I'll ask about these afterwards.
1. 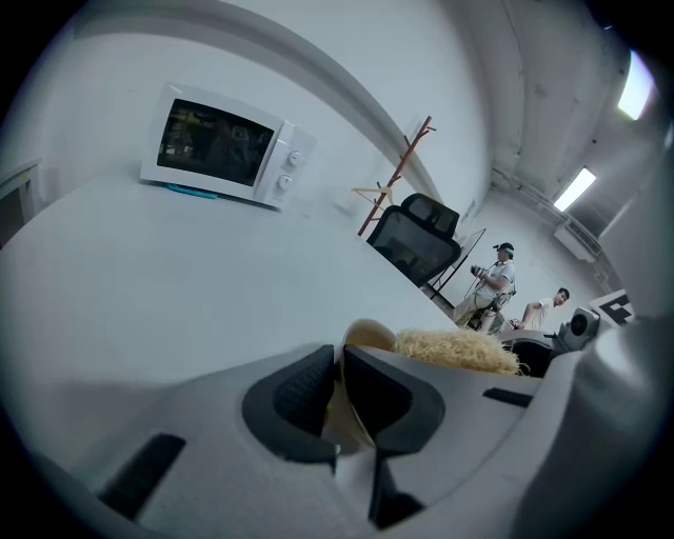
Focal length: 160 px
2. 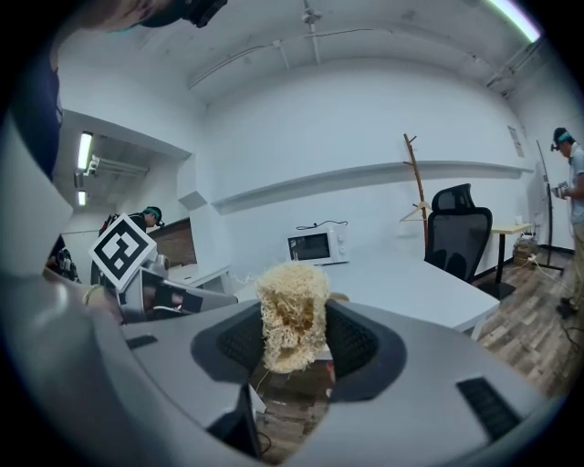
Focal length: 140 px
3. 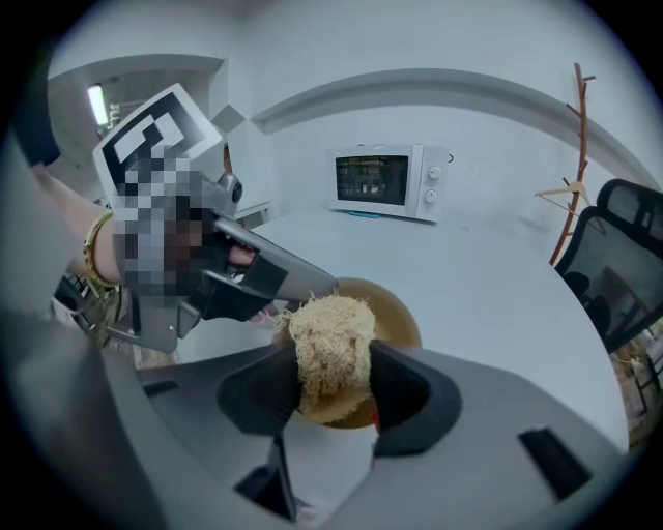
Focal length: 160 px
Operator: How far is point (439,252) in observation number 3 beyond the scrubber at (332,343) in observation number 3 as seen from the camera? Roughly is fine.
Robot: Roughly 23 cm.
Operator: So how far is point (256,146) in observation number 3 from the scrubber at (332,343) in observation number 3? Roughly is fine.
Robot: It's about 159 cm.
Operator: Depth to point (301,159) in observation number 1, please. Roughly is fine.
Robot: It's 39 cm away.
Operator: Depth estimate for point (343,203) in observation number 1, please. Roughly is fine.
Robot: It's 117 cm away.
